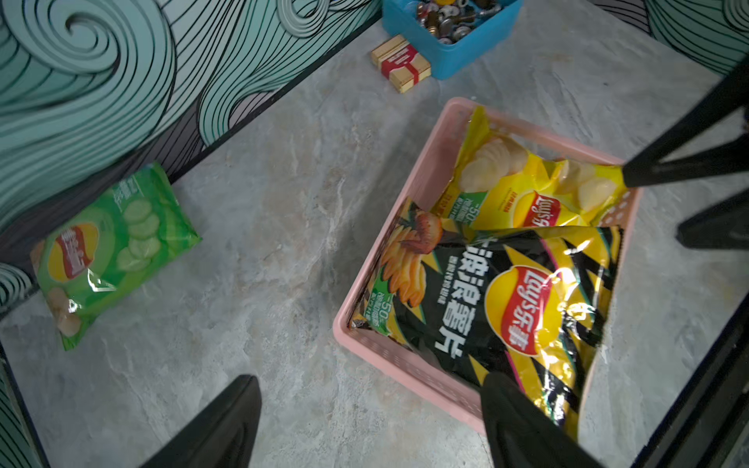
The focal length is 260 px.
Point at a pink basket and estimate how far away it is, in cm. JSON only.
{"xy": [427, 381], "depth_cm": 31.2}
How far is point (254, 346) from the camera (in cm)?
37.0
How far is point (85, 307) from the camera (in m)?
0.339
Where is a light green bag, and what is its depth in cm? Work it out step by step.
Pixel: (126, 236)
Edges: (78, 214), (136, 287)
Apparent size = √((136 − 78)² + (287 − 214)²) = 93 px
True size ≈ 12.9 cm
Depth = focal length × true size / apparent size = 260 × 12.9 / 93 = 36.1 cm
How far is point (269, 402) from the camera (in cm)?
34.9
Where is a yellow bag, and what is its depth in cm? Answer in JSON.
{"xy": [503, 192], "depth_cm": 33.1}
